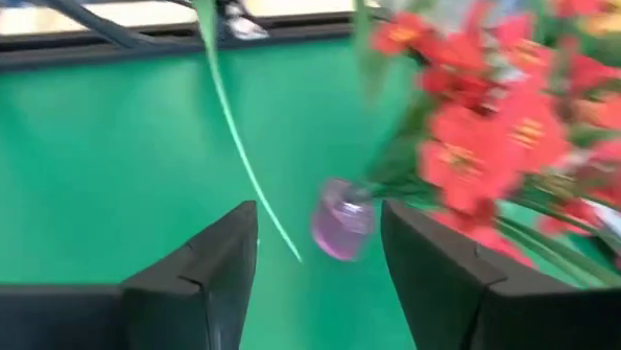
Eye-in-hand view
1. Sweeping your eyes right to left across the picture, which one do you see second, the pink ribbed vase at [341, 222] or the thin green stem at [235, 131]?
the thin green stem
2. Split the photo with one vertical cut so the pink ribbed vase at [341, 222] and the thin green stem at [235, 131] land in different parts: is the thin green stem at [235, 131] in the right or left part?
left
